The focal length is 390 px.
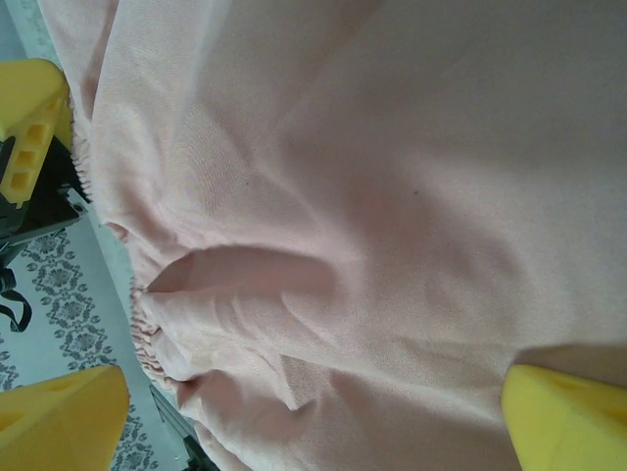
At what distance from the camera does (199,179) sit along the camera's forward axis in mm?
132

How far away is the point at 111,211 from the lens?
172 millimetres

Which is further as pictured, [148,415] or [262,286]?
[148,415]

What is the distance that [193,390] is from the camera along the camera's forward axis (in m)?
0.180

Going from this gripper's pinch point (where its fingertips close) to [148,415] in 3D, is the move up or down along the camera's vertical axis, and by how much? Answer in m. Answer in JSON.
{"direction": "down", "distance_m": 0.291}

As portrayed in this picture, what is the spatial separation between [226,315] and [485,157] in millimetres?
95

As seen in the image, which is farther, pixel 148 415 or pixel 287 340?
pixel 148 415

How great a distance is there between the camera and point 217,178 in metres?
0.129

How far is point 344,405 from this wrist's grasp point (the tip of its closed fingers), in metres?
0.037

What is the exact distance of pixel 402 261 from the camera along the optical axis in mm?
100

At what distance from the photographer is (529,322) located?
0.088 metres

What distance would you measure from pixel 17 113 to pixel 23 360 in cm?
62.0

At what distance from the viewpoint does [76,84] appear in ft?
0.588

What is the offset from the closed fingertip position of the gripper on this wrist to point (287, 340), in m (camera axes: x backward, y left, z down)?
(-0.029, 0.009, -0.004)

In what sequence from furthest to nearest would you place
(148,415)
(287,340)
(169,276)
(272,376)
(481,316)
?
1. (148,415)
2. (169,276)
3. (272,376)
4. (287,340)
5. (481,316)

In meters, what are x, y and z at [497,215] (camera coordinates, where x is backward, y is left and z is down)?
(-0.086, -0.041, -0.005)

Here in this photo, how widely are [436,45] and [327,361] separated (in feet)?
0.296

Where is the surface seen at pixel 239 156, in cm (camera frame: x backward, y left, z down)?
(-12.3, 2.4, -2.6)

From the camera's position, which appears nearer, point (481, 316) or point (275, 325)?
point (481, 316)

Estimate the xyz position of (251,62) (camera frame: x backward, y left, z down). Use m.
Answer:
(-0.112, 0.018, -0.052)

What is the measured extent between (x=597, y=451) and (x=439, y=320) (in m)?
0.039

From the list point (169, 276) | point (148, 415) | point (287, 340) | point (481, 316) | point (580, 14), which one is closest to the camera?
point (580, 14)

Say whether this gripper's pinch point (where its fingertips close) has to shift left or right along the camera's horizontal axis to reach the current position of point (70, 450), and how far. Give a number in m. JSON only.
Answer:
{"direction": "left", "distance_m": 0.047}

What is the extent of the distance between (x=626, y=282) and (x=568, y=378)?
0.025m

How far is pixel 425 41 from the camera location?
0.282 ft

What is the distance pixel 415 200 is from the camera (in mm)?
97

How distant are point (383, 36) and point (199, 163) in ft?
0.234
